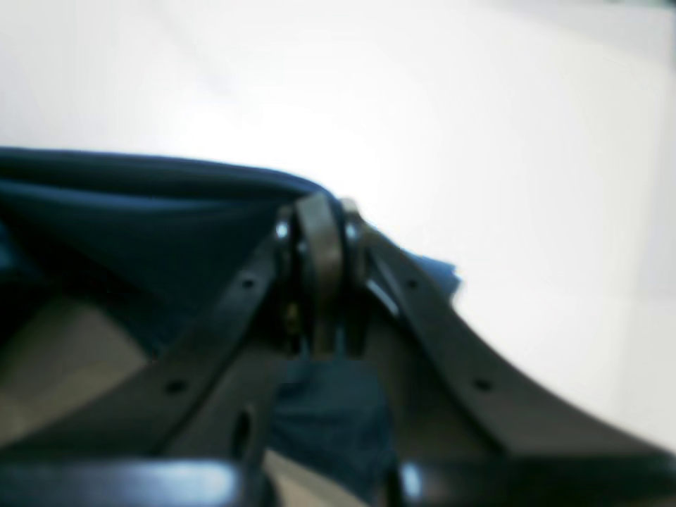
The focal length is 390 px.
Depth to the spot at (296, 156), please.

Around 12.9in.

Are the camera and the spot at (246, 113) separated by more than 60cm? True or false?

False.

